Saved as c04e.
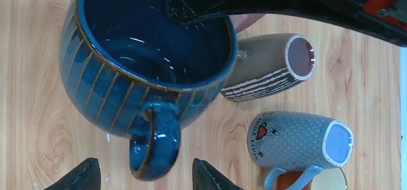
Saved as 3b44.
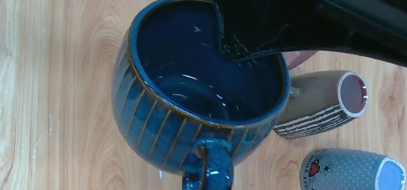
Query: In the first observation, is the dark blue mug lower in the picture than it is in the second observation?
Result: no
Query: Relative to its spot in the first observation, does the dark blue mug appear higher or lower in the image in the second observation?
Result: lower
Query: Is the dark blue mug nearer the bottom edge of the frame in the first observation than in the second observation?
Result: no
